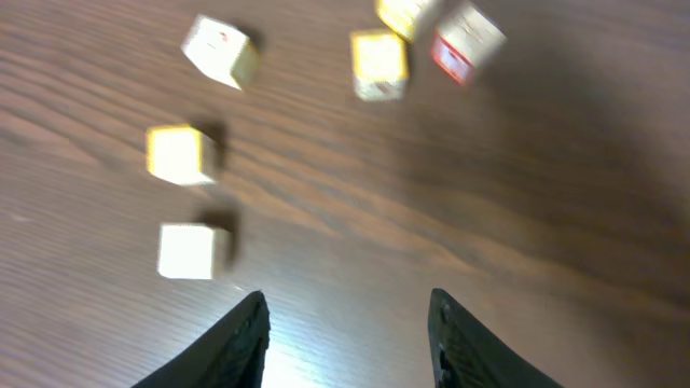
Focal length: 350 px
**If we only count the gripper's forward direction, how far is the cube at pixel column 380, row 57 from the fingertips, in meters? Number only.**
0.169

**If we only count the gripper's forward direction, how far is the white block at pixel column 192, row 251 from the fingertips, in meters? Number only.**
0.106

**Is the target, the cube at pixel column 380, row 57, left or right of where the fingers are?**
right

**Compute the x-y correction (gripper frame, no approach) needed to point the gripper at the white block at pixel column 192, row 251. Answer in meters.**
left by 0.092, down by 0.050

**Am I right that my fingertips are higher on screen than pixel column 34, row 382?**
yes

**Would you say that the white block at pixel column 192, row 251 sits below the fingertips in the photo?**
no

